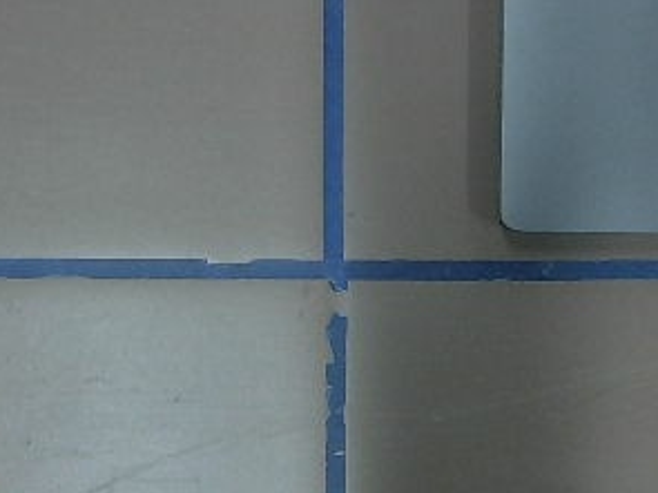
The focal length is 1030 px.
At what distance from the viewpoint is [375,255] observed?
51.0cm

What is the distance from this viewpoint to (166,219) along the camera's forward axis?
510 mm

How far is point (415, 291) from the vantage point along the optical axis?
0.511m

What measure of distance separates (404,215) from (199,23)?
13.7 centimetres

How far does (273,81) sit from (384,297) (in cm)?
12.0

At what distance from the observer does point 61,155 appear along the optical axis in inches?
20.05

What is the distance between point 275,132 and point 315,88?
0.029 meters

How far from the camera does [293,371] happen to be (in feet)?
1.682

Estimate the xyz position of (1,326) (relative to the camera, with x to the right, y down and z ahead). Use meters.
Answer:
(-0.161, 0.040, 0.512)

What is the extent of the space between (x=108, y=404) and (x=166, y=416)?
1.15 inches

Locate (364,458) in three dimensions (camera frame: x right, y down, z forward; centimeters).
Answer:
(1.8, 10.6, 51.4)

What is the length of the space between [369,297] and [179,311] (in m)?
0.094

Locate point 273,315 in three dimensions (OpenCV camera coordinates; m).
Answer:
(-0.027, 0.034, 0.512)

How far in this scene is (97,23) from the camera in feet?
1.662

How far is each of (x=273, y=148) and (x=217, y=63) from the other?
49mm

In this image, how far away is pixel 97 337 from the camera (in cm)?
51.3

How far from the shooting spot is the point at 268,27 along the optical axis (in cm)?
50.6

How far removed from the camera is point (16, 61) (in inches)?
19.98
